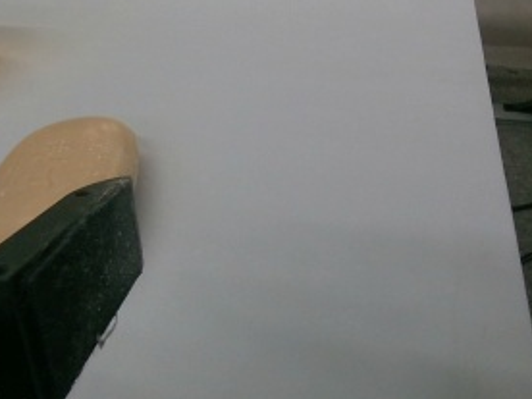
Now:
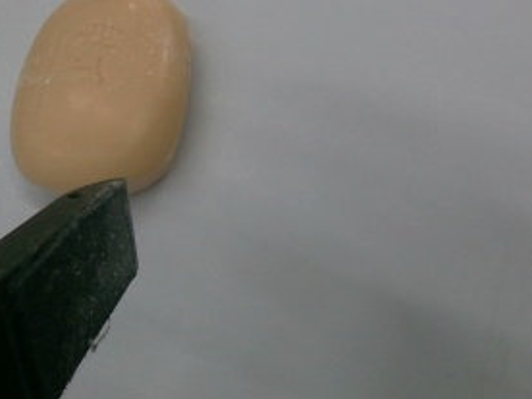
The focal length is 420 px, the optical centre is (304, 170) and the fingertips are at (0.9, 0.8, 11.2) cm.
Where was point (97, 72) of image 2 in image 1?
[47, 179]
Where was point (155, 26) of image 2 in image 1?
[104, 138]
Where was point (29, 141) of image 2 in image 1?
out of view
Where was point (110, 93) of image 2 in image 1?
[57, 193]
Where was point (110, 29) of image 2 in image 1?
[63, 146]
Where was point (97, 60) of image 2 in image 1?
[48, 170]
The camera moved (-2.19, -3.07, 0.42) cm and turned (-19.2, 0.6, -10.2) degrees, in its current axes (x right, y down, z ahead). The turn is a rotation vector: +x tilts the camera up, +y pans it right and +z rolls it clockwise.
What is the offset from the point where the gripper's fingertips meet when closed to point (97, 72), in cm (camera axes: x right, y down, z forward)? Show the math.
In image 1: (47, 179)
Lens distortion: small
With the camera's turn undone = (47, 179) rotated by (19.2, -0.6, 10.2) degrees = (38, -17)
Disparity in y = -17 - 72 = -89 px
Pixels from centre = -17 - 170 = -187 px
Depth = (focal length · move down - pixels from centre · move ahead) / disparity = (420 · (-3.07) - (-187) · 0.42) / (-89) = (-1289.4 - (-78.54)) / (-89) = -1210.86 / (-89) = 13.6 cm
Right of the camera = (x - centre x) · depth / focal length = (97 - 304) · 13.6 / 420 = -6.7 cm
Down from the camera = (y - centre y) · depth / focal length = (72 - 170) · 13.6 / 420 = -3.2 cm
Offset = (right, down, depth) - fingertips = (-6.7, -3.2, 13.6) - (0.9, 0.8, 11.2) = (-7.6, -4.0, 2.4) cm
If I closed now, would that point be between the fingertips? no
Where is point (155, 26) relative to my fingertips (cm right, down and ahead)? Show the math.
In image 1: (104, 138)
Lens distortion: small
With the camera's turn undone = (104, 138) rotated by (19.2, -0.6, 10.2) degrees = (101, -54)
Disparity in y = -54 - 26 = -80 px
Pixels from centre = -54 - 170 = -224 px
Depth = (focal length · move down - pixels from centre · move ahead) / disparity = (420 · (-3.07) - (-224) · 0.42) / (-80) = (-1289.4 - (-94.08)) / (-80) = -1195.32 / (-80) = 14.9 cm
Right of the camera = (x - centre x) · depth / focal length = (155 - 304) · 14.9 / 420 = -5.3 cm
Down from the camera = (y - centre y) · depth / focal length = (26 - 170) · 14.9 / 420 = -5.1 cm
Offset = (right, down, depth) - fingertips = (-5.3, -5.1, 14.9) - (0.9, 0.8, 11.2) = (-6.2, -5.9, 3.7) cm
If I closed now, would that point be between the fingertips? no
